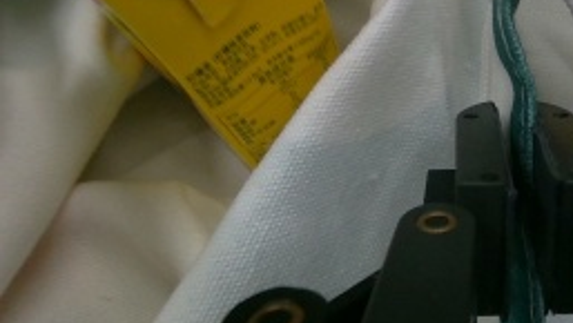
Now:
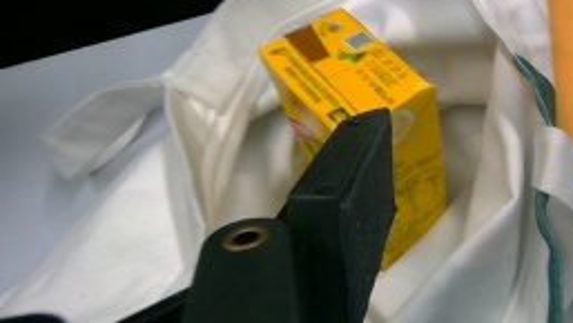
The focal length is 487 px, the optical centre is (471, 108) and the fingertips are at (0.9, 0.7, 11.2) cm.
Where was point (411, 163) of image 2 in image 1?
[273, 29]
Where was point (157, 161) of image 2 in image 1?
out of view
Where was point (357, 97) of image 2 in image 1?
out of view
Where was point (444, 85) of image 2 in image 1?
out of view
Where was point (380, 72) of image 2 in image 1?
out of view
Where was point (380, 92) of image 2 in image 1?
out of view
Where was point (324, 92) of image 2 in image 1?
out of view
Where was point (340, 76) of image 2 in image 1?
out of view
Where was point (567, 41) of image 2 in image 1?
out of view
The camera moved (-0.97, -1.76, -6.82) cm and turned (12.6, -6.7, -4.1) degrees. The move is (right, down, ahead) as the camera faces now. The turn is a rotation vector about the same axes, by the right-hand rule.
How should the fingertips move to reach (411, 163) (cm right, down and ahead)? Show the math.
In image 1: (273, 29)
Lens distortion: small
Without the rotation = (273, 29) rotated by (-12.6, 6.7, 4.1) degrees = (341, 127)
Disparity in x = 341 − 411 = -70 px
Pixels from centre = 341 − 471 = -130 px
Depth = (focal length × move right − pixels from centre × move ahead) / disparity = (487 × (-0.97) − (-130) × (-6.82)) / (-70) = (-472.39 − 886.6) / (-70) = -1358.99 / (-70) = 19.4 cm
Right of the camera = (x − centre x) × depth / focal length = (411 − 471) × 19.4 / 487 = -2.4 cm
Down from the camera = (y − centre y) × depth / focal length = (163 − 108) × 19.4 / 487 = 2.2 cm
From the fingertips = (right, down, depth) − fingertips = (-2.4, 2.2, 19.4) − (0.9, 0.7, 11.2) = (-3.3, 1.5, 8.2) cm
Between the fingers? no
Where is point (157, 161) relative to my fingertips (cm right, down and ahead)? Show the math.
In image 1: out of view, so can't triangulate
Depth by eye ≈ 20.5 cm
Right of the camera ≈ -13.4 cm
Down from the camera ≈ 2.2 cm
From the fingertips = (right, down, depth) − fingertips = (-13.4, 2.2, 20.5) − (0.9, 0.7, 11.2) = (-14.3, 1.5, 9.3) cm
Between the fingers? no
